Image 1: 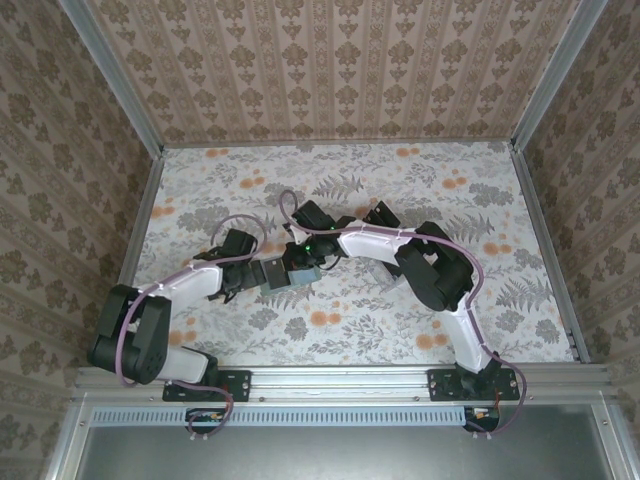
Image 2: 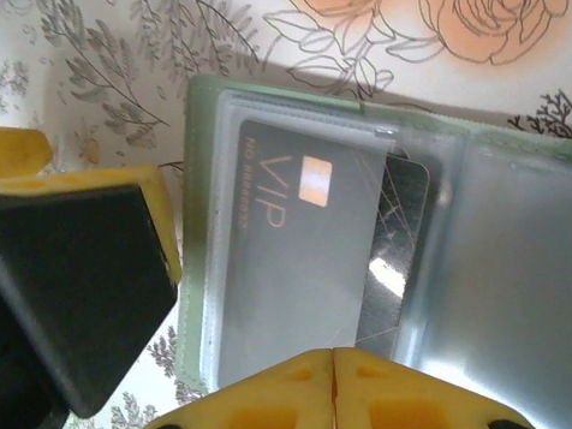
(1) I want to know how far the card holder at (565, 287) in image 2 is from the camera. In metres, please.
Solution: 0.086 meters.
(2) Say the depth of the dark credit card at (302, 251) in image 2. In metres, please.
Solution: 0.127 meters.
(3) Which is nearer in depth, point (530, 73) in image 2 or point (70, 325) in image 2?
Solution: Point (530, 73) in image 2.
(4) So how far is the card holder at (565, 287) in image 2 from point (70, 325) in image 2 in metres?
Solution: 0.105 meters.
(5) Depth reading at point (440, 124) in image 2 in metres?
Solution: 0.098 meters.
